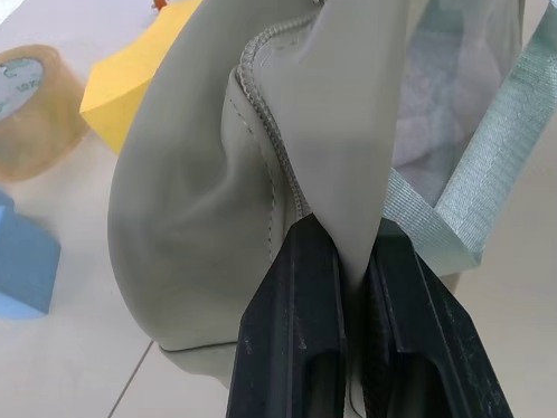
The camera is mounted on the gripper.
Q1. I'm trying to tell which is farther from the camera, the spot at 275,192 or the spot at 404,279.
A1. The spot at 275,192.

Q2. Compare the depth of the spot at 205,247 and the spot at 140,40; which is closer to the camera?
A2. The spot at 205,247.

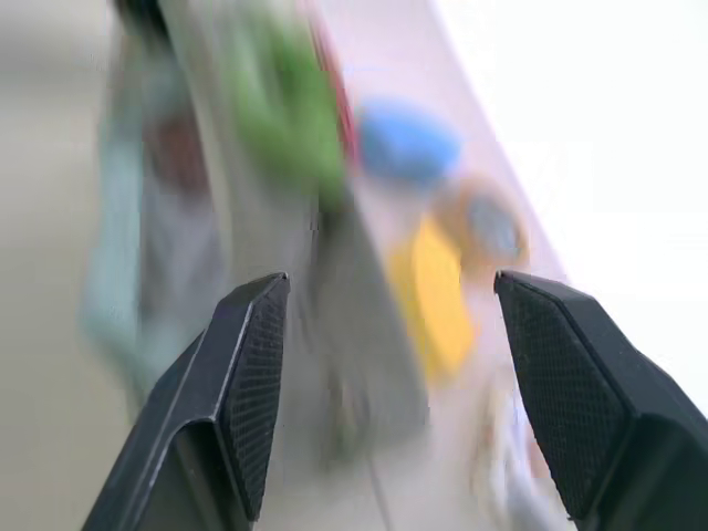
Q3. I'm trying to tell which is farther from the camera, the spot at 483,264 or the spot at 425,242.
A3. The spot at 483,264.

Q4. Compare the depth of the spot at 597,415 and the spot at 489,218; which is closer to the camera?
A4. The spot at 597,415.

